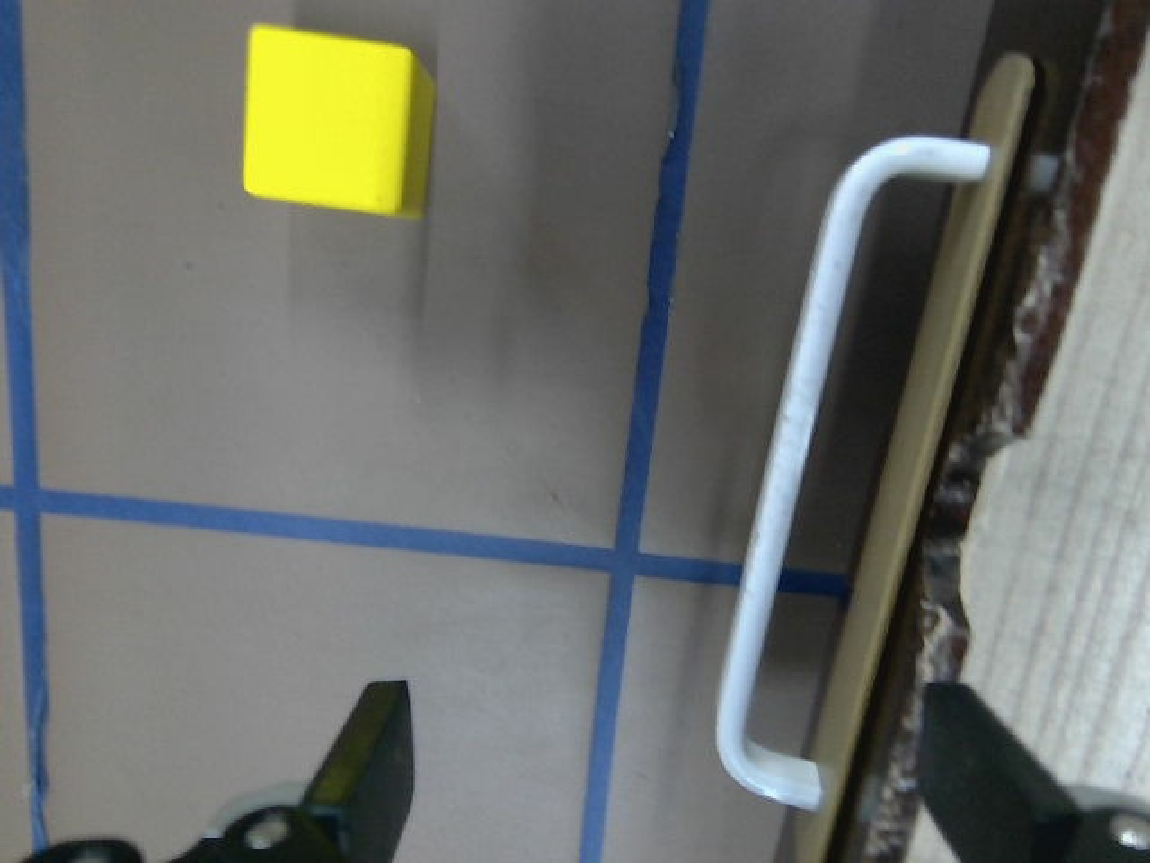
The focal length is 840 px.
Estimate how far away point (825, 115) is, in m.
0.308
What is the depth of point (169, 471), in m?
0.332
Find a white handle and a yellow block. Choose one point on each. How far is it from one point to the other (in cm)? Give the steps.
White handle: at (780, 777), depth ~ 22.0 cm
Yellow block: at (336, 135), depth ~ 25.2 cm
Offset in the image plane ~ 21.9 cm
Depth offset = 25.2 - 22.0 = 3.2 cm
Distance = sqrt(offset in the image plane**2 + depth offset**2) = sqrt(21.9**2 + 3.2**2) = 22.1 cm
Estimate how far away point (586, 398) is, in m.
0.330
